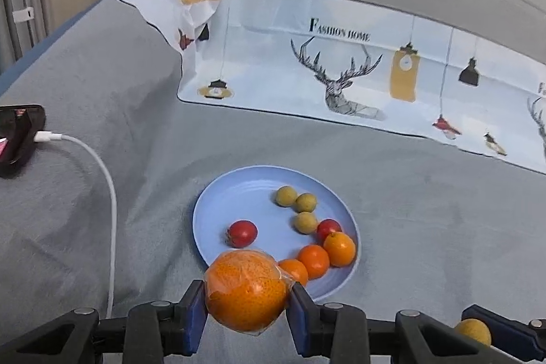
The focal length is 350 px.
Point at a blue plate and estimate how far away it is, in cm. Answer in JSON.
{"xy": [244, 192], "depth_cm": 43.8}
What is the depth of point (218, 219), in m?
0.405
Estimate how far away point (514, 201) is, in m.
0.519
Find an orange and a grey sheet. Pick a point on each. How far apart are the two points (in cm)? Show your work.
Orange: at (312, 256), depth: about 36.7 cm
Grey sheet: at (456, 228), depth: about 45.9 cm
Difference in the image plane: about 24.4 cm
Depth difference = 45.9 - 36.7 = 9.2 cm
Straight-line distance = sqrt(difference in the image plane^2 + depth difference^2) = sqrt(24.4^2 + 9.2^2) = 26.1 cm
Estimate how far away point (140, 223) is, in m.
0.384
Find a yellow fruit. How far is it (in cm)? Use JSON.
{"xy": [304, 222], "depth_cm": 40.9}
